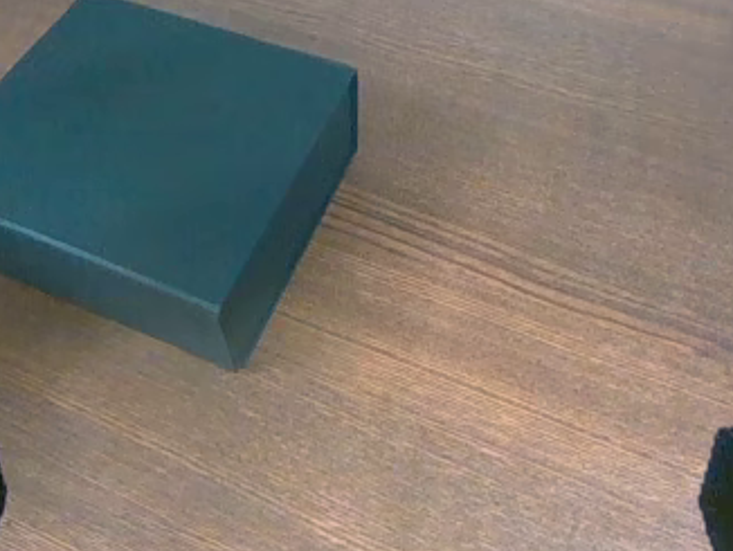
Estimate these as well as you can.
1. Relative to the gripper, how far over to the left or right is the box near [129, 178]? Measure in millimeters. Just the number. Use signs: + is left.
127
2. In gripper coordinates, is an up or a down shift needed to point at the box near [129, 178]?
down
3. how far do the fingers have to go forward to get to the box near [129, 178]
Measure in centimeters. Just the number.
30.3
